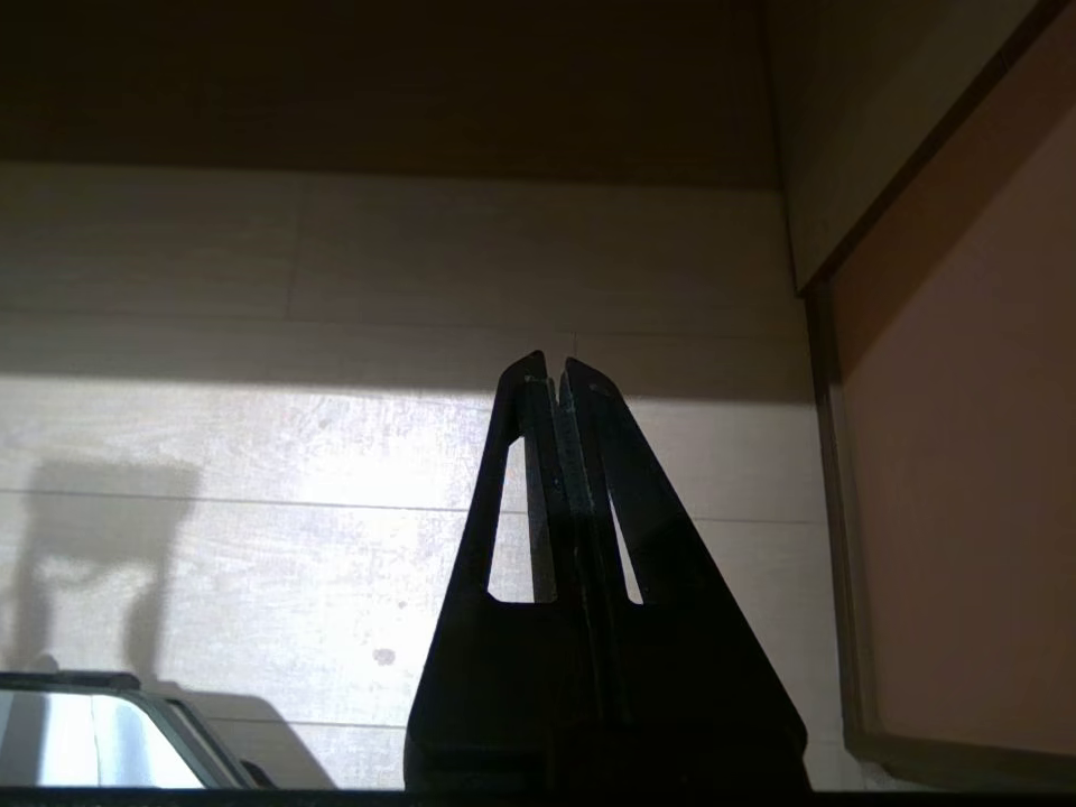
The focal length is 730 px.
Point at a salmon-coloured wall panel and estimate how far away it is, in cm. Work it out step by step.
Pixel: (1025, 472)
Endpoints: (1019, 62), (1019, 749)
Span in pixels = 749 - 62 = 687 px
Actual span ≈ 44.6 cm
Distance = focal length · actual span / span in pixels = 730 · 44.6 / 687 = 47.4 cm
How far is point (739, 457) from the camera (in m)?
0.725
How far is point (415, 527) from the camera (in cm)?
69.7
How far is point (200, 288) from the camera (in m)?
0.777
